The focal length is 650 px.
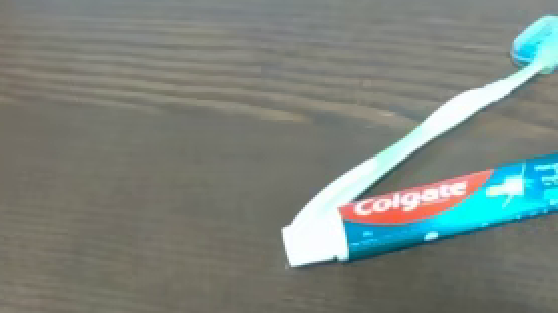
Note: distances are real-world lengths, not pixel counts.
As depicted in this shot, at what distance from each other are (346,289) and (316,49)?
160 mm

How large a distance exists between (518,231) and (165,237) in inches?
5.90

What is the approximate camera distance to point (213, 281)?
268 millimetres

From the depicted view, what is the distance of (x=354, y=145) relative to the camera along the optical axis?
1.019ft

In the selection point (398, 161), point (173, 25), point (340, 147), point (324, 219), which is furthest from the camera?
point (173, 25)

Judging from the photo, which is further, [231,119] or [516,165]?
[231,119]

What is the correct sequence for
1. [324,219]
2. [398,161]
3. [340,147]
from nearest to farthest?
[324,219]
[398,161]
[340,147]

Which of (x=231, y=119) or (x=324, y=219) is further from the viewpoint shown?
(x=231, y=119)

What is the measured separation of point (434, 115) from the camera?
12.09 inches

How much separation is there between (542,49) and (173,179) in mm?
195

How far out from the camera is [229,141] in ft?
1.07

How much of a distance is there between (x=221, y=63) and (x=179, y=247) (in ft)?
0.41

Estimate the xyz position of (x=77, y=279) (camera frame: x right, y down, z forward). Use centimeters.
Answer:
(-8.1, 5.1, 28.1)

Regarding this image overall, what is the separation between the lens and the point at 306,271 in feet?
0.86

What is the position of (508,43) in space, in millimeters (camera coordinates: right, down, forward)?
(126, -63, 348)

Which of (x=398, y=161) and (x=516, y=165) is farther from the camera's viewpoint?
(x=398, y=161)

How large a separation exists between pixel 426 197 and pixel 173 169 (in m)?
0.12

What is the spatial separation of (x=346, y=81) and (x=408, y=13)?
0.07 metres

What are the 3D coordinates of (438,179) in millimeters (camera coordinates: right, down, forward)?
(72, 10, 286)

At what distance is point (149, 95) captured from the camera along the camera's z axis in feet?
1.19

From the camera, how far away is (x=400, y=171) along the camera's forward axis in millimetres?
293

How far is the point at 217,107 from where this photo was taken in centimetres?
34.5

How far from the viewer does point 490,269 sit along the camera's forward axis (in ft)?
0.81
